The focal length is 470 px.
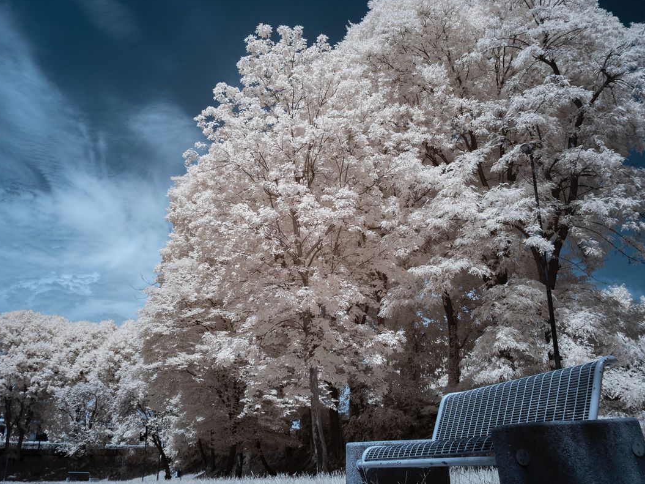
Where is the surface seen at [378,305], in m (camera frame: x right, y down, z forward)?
(1.77, 2.01, 15.19)

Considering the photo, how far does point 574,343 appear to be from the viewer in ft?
39.5

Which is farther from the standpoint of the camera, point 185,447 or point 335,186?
point 185,447

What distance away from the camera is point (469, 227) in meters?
13.6

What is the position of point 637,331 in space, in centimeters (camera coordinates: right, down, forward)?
(817, 231, 1259)

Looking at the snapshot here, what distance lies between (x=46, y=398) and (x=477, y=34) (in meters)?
38.8

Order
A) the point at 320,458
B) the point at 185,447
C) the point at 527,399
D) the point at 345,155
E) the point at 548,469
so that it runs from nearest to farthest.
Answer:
the point at 548,469 < the point at 527,399 < the point at 320,458 < the point at 345,155 < the point at 185,447

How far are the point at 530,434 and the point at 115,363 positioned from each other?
4009 centimetres

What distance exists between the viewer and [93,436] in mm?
34631

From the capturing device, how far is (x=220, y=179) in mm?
14468

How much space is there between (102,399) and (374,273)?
3100 cm

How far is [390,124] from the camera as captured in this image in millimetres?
15489

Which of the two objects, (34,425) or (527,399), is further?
(34,425)

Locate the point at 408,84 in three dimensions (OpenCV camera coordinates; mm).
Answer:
(3189, -5891, 17729)

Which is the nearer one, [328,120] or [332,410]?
[328,120]

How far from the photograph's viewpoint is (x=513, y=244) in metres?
13.5

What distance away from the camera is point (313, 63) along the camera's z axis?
14.7 metres

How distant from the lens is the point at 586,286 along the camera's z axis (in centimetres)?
1392

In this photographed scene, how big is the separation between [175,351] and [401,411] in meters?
8.35

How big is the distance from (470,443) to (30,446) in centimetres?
4974

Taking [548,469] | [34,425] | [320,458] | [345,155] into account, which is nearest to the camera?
[548,469]

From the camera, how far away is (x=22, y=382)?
34.6 metres

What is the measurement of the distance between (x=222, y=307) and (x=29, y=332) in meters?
30.4
